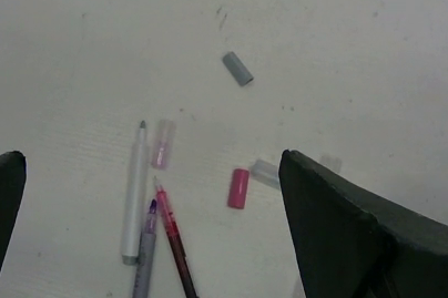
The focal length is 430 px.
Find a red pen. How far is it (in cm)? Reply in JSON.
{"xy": [181, 264], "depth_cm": 32.1}
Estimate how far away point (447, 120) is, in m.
0.371
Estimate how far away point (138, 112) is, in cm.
36.2
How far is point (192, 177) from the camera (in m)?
0.348
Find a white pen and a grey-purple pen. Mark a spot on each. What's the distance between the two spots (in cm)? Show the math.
White pen: at (135, 195), depth ≈ 33.5 cm
Grey-purple pen: at (142, 275), depth ≈ 31.7 cm
Gap in the image plane ≈ 5.5 cm
Depth gap = 33.5 - 31.7 = 1.8 cm
Total distance = √(gap in the image plane² + depth gap²) = √(5.5² + 1.8²) = 5.8 cm
